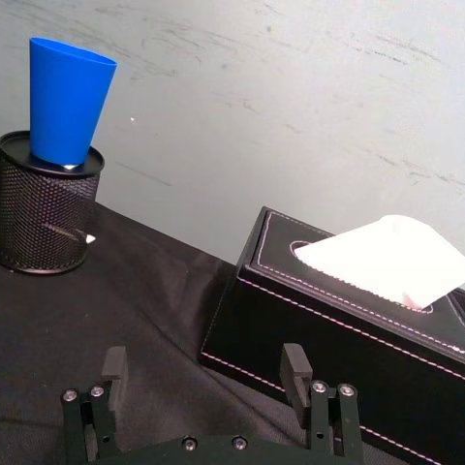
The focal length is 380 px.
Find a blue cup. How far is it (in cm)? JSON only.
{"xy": [71, 77], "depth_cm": 25.9}
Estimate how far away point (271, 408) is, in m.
0.28
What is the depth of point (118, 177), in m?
0.75
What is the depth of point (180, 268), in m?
0.40
